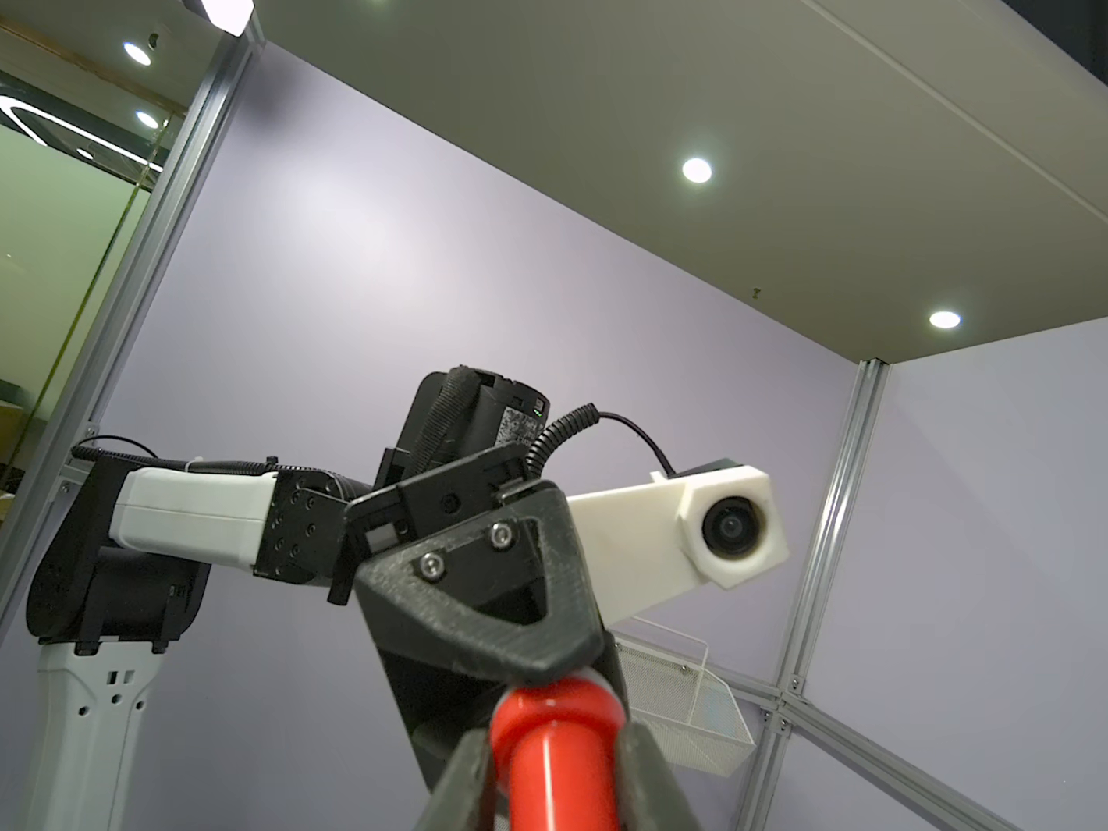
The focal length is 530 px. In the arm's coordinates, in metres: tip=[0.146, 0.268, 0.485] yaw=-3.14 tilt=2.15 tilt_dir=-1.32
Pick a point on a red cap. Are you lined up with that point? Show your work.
Red cap: pixel (552, 733)
Going straight down, the gripper lands at: (554, 755)
Offset right in the picture ~ -0.002 m
Offset up in the picture ~ -0.005 m (measured parallel to the ground, though from here the point appears above the landing spot)
Picture right, in the arm's axes = (cos(yaw), sin(yaw)) = (cos(-3.14), sin(-3.14)) = (-1.000, -0.002)
Picture up, in the arm's axes = (-sin(yaw), cos(yaw)) = (0.002, -1.000)
Move = offset right * picture right + offset up * picture up = -0.002 * (-1.000, -0.002) + (-0.005) * (0.002, -1.000) = (0.002, 0.005) m
New position = tip + move = (0.146, 0.268) + (0.002, 0.005) = (0.148, 0.273) m
Length of the move = sqrt(0.002**2 + 0.005**2) = 0.005 m
Lined up (within 0.02 m)? 0.005 < 0.02, so yes
